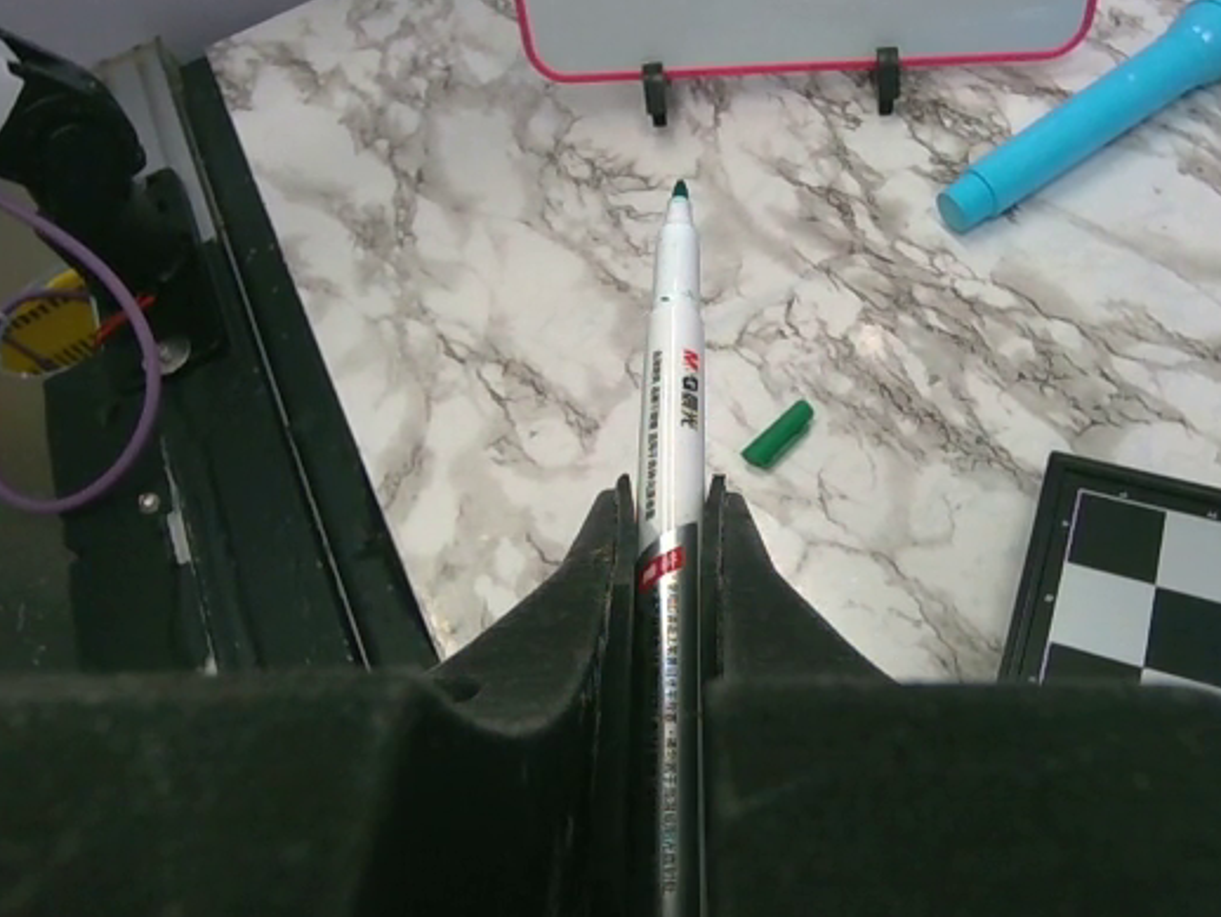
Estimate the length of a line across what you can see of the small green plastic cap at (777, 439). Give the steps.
True size: about 4.2 cm
Endpoints: (753, 464), (811, 406)
Size in the image = sqrt((811 - 753)^2 + (464 - 406)^2) = 82 px
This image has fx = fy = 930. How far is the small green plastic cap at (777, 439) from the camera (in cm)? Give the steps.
Depth = focal length * true size / size in the image = 930 * 4.2 / 82 = 47.6 cm
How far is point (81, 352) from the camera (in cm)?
56.9
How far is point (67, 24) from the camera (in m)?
0.733
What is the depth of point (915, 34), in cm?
56.5
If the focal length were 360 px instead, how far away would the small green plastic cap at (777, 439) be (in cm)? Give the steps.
Depth = focal length * true size / size in the image = 360 * 4.2 / 82 = 18.4 cm
